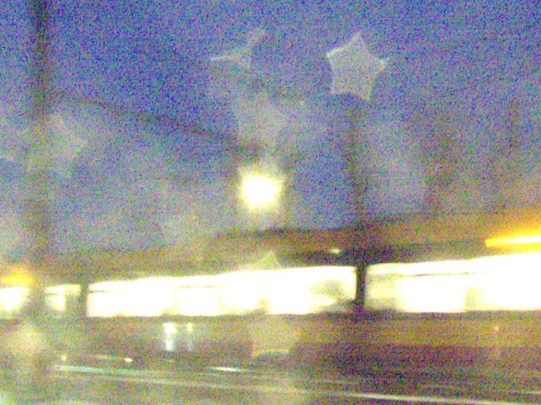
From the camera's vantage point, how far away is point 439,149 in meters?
63.7

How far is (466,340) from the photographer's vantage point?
612 inches

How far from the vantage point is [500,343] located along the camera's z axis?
1502 cm

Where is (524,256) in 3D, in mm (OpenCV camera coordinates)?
(4855, 983, 14950)

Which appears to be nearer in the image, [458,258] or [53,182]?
[458,258]

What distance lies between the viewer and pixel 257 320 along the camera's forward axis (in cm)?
1969

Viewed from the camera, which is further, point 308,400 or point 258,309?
point 258,309

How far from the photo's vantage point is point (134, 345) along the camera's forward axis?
23157 millimetres

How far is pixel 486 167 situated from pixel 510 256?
2999 centimetres

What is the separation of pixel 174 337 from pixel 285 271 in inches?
175

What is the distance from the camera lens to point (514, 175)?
40.3 m

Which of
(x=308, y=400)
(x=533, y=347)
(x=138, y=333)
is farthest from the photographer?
(x=138, y=333)

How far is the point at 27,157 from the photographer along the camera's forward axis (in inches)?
683

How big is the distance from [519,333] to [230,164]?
67531 mm

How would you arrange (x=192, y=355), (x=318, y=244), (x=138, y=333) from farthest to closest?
(x=138, y=333) → (x=192, y=355) → (x=318, y=244)

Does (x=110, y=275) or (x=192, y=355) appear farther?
(x=110, y=275)

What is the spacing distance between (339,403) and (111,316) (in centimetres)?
1495

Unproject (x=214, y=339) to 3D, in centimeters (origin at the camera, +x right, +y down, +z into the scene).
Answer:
(-145, 346, 2072)

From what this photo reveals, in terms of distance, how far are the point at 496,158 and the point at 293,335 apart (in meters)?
27.9

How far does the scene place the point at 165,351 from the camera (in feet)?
73.2

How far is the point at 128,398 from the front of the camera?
14.0 metres

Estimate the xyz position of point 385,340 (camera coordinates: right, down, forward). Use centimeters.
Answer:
(250, 291, 1697)

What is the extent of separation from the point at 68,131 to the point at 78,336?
2362cm
